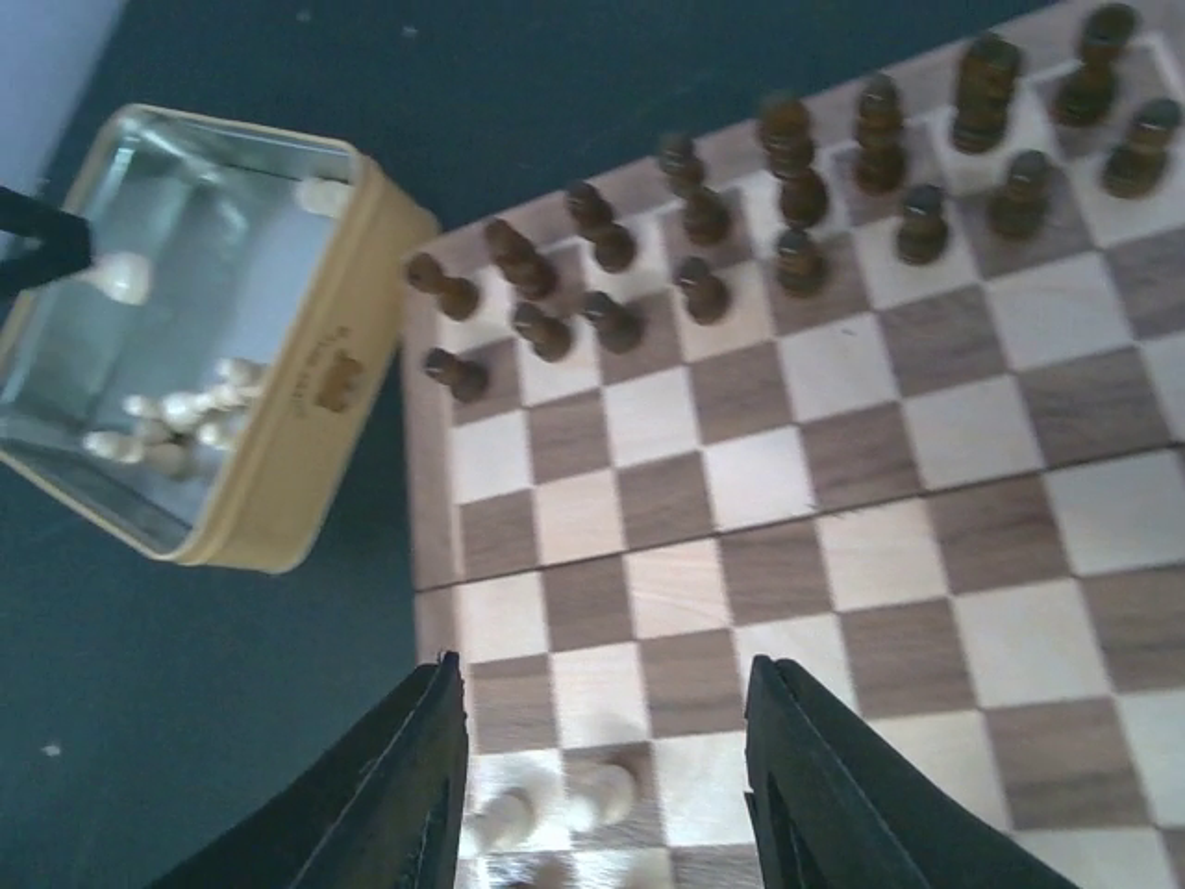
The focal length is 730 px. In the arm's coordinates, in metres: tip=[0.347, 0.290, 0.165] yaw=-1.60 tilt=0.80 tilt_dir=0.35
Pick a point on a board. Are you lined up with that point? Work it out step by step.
Board: pixel (902, 480)
Going straight down, the gripper lands at: (763, 672)
Error right in the picture ≈ 0.043 m
Error up in the picture ≈ 0.053 m
Picture right, in the arm's axes = (cos(yaw), sin(yaw)) = (cos(-1.60), sin(-1.60)) = (-0.029, -1.000)
Picture up, in the arm's axes = (-sin(yaw), cos(yaw)) = (1.000, -0.029)
Move = error right × picture right + error up × picture up = 0.043 × (-0.029, -1.000) + 0.053 × (1.000, -0.029) = (0.052, -0.045) m
Goal = tip + move = (0.347, 0.290) + (0.052, -0.045) = (0.399, 0.245) m
Length of the move = √(0.052² + (-0.045)²) = 0.069 m
Lined up (within 0.02 m)? 0.069 ≥ 0.02, so no
